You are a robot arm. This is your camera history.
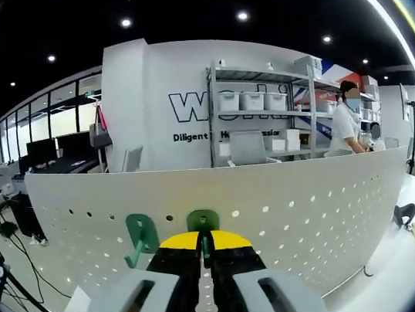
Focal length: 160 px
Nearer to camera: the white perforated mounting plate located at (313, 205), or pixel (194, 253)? pixel (194, 253)
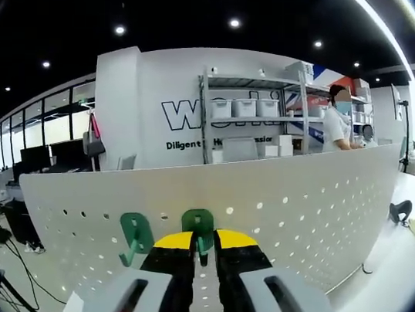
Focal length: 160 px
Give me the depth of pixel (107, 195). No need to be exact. 0.1 metres
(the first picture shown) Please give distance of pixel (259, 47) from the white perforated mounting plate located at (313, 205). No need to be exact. 3.1 metres
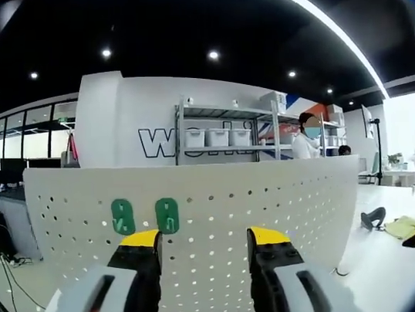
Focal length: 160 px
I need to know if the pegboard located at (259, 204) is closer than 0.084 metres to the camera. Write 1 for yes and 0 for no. 0
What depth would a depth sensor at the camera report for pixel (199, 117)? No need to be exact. 2.6 metres
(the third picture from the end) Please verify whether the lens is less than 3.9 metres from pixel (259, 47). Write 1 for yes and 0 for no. 1
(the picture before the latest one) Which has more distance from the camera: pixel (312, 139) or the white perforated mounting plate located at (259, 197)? pixel (312, 139)
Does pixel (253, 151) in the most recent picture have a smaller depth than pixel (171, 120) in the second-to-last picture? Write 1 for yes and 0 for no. 0
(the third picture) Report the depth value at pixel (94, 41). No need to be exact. 1.6 metres
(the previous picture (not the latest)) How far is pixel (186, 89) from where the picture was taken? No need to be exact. 2.4 metres
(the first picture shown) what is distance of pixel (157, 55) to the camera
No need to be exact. 2.2 metres
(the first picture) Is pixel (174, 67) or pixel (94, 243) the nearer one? pixel (94, 243)
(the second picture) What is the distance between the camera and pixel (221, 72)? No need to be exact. 2.4 metres
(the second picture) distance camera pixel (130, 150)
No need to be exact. 2.2 metres
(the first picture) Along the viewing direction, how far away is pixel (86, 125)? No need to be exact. 2.6 metres
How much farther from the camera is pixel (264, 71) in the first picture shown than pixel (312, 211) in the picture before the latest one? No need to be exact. 1.7 metres
